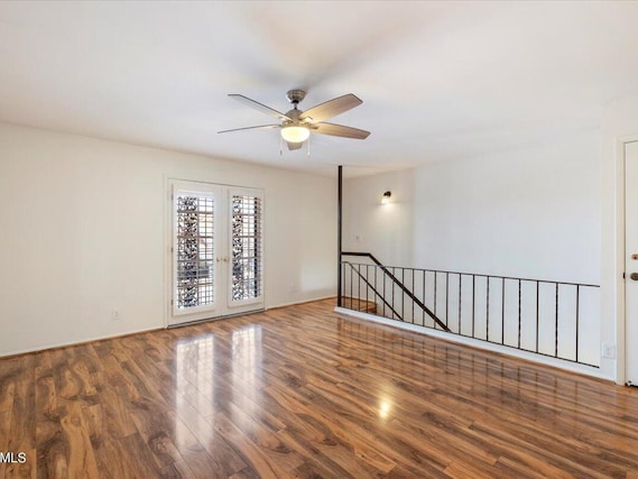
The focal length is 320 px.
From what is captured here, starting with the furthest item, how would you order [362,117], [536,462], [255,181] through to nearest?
[255,181] > [362,117] > [536,462]

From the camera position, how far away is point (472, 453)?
2.03 meters

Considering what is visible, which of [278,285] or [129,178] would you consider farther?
[278,285]

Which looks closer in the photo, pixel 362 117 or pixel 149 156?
pixel 362 117

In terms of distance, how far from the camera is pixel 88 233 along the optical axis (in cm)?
389

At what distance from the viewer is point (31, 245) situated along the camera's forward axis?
3513mm

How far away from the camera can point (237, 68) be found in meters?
2.31

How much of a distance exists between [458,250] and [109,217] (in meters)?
5.26

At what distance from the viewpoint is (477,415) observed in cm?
245

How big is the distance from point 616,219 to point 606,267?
45 cm

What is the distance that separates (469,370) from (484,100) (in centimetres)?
261

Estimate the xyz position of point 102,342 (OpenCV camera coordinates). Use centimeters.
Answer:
(-276, 131, 390)

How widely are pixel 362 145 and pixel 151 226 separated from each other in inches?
126

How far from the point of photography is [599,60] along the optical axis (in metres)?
2.32

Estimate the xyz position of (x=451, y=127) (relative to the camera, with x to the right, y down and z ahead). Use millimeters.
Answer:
(1501, -1280, 3703)

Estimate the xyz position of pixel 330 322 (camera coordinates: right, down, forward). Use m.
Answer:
(0.16, 1.30, 4.98)

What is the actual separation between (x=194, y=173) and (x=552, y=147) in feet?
16.6

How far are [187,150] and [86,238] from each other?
5.88ft

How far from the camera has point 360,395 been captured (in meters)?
2.72

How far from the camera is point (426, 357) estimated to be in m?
3.62

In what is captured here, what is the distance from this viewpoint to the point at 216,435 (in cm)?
213

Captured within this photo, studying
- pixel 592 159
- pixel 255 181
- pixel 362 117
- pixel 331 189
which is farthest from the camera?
pixel 331 189

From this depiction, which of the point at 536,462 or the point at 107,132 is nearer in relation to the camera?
the point at 536,462
